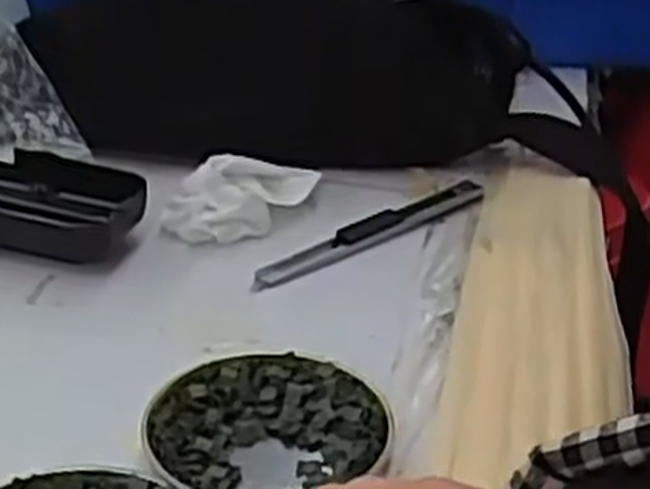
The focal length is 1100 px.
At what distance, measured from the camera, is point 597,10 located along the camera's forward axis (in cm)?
65.8

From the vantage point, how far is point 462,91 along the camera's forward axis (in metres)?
0.562

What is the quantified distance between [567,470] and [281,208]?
25.8cm

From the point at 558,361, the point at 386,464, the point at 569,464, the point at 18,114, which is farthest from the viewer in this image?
the point at 18,114

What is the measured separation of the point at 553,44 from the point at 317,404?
372 millimetres

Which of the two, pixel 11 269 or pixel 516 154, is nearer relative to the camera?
pixel 11 269

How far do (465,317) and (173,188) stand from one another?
6.09 inches

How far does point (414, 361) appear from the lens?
0.411 metres

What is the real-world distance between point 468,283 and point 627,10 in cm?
29.0

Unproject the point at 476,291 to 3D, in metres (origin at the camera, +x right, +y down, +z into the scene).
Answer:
(0.062, 0.019, 0.446)

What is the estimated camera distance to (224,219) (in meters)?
0.480

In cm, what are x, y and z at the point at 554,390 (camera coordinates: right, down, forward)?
(8.3, 5.3, 38.9)

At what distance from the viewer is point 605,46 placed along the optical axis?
67.1 centimetres

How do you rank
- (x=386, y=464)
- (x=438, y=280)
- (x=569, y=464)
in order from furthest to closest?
(x=438, y=280) > (x=386, y=464) > (x=569, y=464)

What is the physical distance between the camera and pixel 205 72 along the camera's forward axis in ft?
1.697

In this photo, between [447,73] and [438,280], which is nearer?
[438,280]

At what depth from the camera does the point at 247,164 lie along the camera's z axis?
496 millimetres

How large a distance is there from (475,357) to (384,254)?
0.292ft

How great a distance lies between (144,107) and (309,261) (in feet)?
0.418

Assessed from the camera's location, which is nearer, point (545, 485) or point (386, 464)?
point (545, 485)

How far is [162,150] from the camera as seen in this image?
560mm

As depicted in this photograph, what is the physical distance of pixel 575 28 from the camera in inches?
26.07

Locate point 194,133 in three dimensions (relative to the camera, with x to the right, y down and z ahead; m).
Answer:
(-0.064, -0.054, 0.553)
